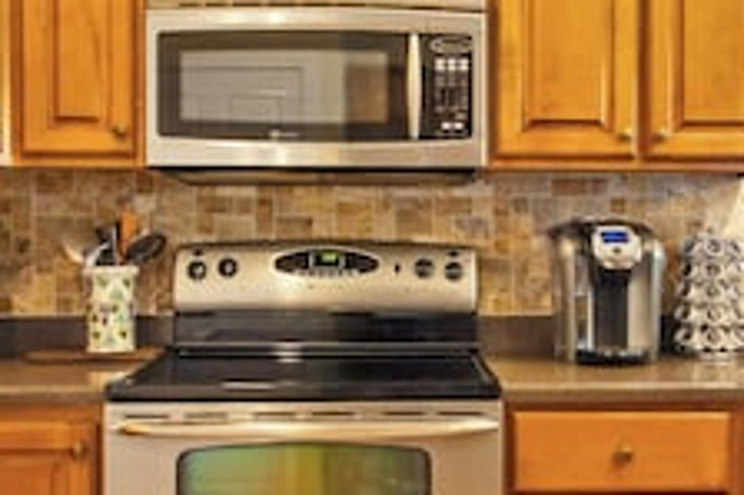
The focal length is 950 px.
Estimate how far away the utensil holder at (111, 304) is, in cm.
228.9
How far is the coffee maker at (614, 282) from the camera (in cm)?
219.3
